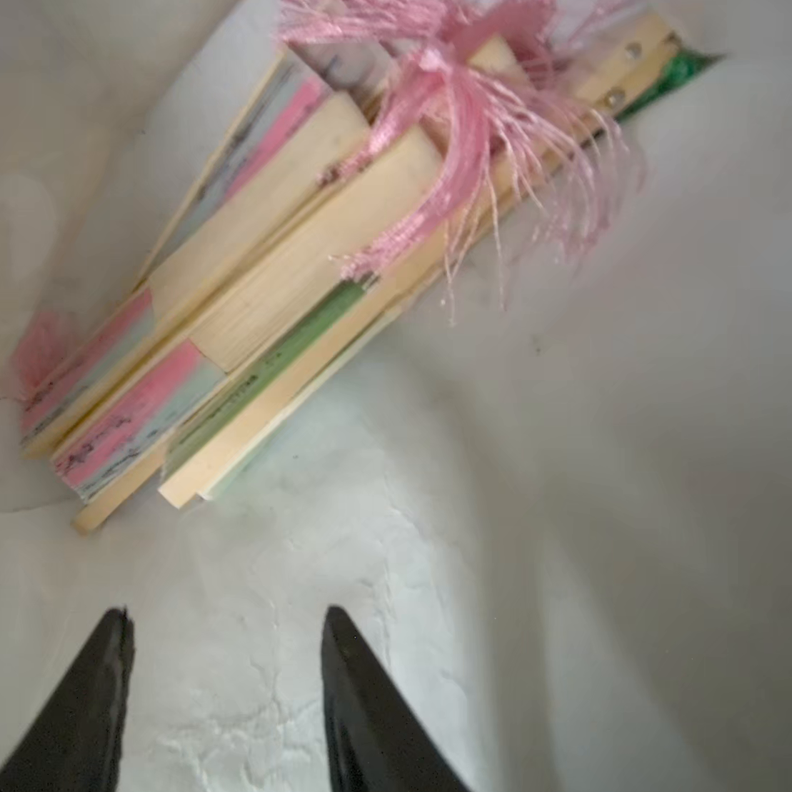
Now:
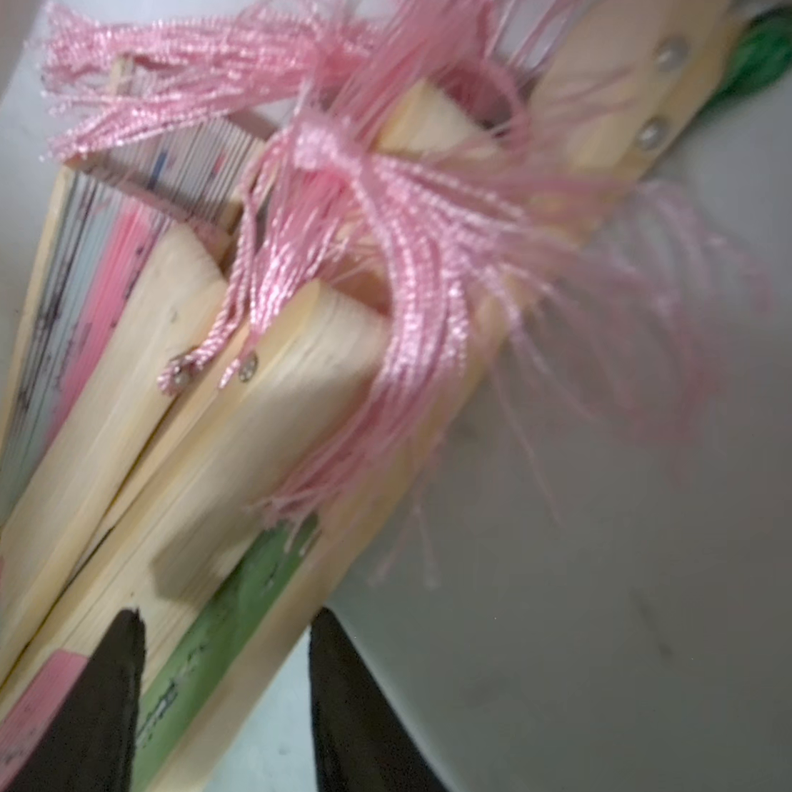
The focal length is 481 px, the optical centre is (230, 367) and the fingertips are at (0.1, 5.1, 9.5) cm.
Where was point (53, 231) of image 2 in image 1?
[264, 83]
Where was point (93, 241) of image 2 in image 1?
[282, 95]
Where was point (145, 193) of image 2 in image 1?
[320, 76]
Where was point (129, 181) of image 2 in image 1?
[312, 67]
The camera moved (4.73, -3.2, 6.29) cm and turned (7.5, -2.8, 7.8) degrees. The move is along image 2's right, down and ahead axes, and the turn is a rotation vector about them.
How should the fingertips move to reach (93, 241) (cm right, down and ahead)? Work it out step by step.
Same point in image 1: (282, 95)
Lens distortion: small
With the camera's turn undone = (282, 95) rotated by (-7.5, 2.8, -7.8) degrees = (271, 166)
Parallax in x = 271 - 93 = 178 px
Pixels from centre = 271 - 230 = 41 px
Depth = (focal length × move right - pixels from centre × move ahead) / parallax = (481 × 4.73 - 41 × 6.29) / 178 = (2275.13 - 257.89) / 178 = 2017.24 / 178 = 11.3 cm
Right of the camera ≈ -3.2 cm
Down from the camera ≈ -2.8 cm
Offset = (right, down, depth) - fingertips = (-3.2, -2.8, 11.3) - (0.1, 5.1, 9.5) = (-3.3, -7.9, 1.8) cm
Between the fingers? no
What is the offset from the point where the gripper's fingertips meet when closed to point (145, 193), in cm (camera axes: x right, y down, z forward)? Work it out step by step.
Same point in image 1: (320, 76)
Lens distortion: small
With the camera's turn undone = (320, 76) rotated by (-7.5, 2.8, -7.8) degrees = (304, 144)
Parallax in x = 304 - 145 = 159 px
Pixels from centre = 304 - 230 = 74 px
Depth = (focal length × move right - pixels from centre × move ahead) / parallax = (481 × 4.73 - 74 × 6.29) / 159 = (2275.13 - 465.46) / 159 = 1809.67 / 159 = 11.4 cm
Right of the camera ≈ -2.0 cm
Down from the camera ≈ -3.8 cm
Offset = (right, down, depth) - fingertips = (-2.0, -3.8, 11.4) - (0.1, 5.1, 9.5) = (-2.1, -8.9, 1.9) cm
Between the fingers? no
